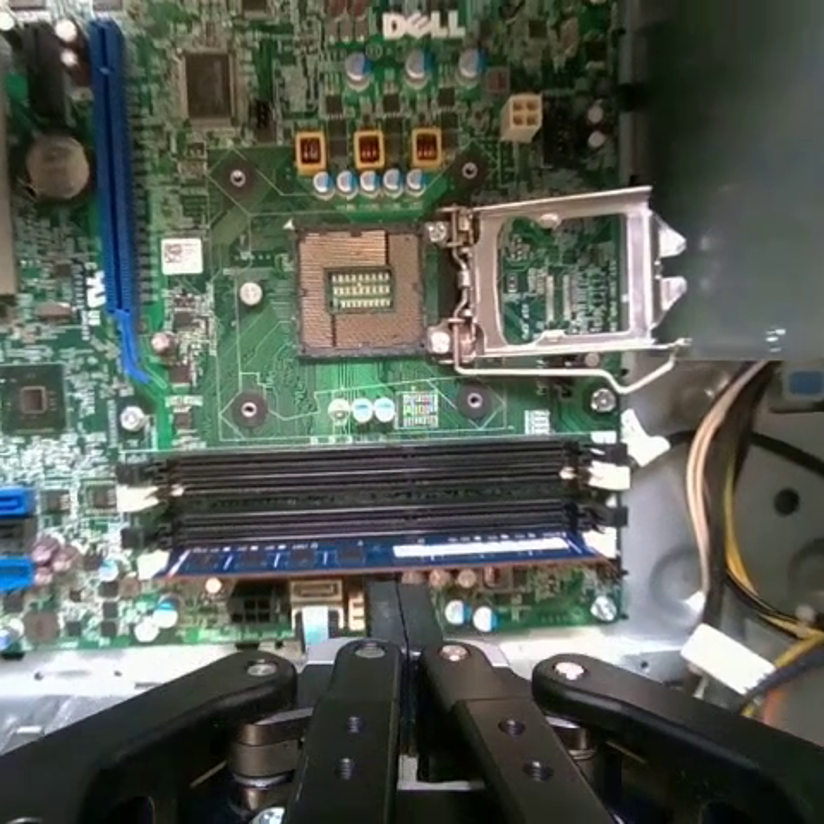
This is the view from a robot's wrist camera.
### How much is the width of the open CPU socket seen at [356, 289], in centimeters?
About 4.0 centimeters, judging by the image.

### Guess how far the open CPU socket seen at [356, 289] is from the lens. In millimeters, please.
About 223 millimeters.

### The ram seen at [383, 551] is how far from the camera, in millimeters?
Approximately 214 millimeters.

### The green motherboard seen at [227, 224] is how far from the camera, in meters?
It's roughly 0.221 meters from the lens.

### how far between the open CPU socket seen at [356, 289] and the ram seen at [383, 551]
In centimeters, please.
Roughly 8.5 centimeters in a straight line.

